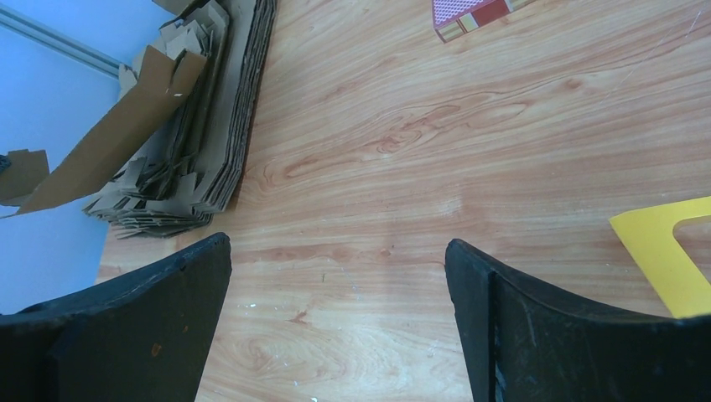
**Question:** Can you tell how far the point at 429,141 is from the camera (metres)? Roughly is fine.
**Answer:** 0.30 metres, roughly.

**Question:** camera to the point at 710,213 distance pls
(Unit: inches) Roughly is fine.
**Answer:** The camera is 7 inches from the point at 710,213.

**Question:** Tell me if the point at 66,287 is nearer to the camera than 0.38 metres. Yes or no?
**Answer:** No

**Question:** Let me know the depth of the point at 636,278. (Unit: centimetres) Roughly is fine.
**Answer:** 19 centimetres.

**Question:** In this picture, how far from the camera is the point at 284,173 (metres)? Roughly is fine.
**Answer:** I'd say 0.41 metres.

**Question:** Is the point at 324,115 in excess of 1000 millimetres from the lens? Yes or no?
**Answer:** No

